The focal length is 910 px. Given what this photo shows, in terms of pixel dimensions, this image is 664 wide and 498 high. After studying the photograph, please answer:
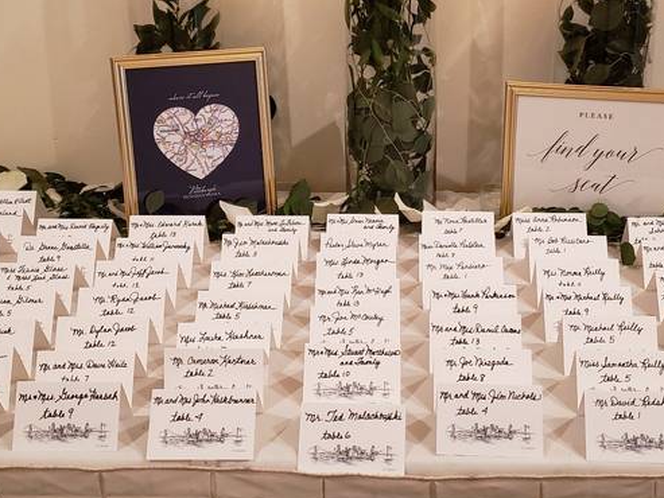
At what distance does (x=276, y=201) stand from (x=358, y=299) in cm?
39

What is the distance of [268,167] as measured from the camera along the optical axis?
4.53ft

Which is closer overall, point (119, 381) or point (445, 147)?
point (119, 381)

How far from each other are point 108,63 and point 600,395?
97 centimetres

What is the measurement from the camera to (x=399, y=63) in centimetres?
127

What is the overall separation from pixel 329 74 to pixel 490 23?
27 cm

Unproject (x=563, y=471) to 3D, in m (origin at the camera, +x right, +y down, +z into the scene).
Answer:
(0.23, 0.22, 0.88)

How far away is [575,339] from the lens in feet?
3.23

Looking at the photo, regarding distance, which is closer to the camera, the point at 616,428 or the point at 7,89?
the point at 616,428

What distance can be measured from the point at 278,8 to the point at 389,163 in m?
0.32

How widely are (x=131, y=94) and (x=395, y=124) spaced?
1.24ft

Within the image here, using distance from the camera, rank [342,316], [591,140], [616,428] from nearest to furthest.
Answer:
[616,428] < [342,316] < [591,140]

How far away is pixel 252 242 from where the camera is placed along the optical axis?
1228 millimetres

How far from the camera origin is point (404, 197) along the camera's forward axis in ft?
4.44

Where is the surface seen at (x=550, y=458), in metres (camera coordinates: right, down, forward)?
(0.22, 0.21, 0.89)

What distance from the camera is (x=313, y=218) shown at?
4.59ft

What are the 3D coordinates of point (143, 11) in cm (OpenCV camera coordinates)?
(-29, -37, 143)

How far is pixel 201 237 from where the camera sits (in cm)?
128

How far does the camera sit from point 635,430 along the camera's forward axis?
2.90 ft

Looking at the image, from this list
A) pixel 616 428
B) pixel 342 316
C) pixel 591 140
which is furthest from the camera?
pixel 591 140

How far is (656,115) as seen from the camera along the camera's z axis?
1.25 meters

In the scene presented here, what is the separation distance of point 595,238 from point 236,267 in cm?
47
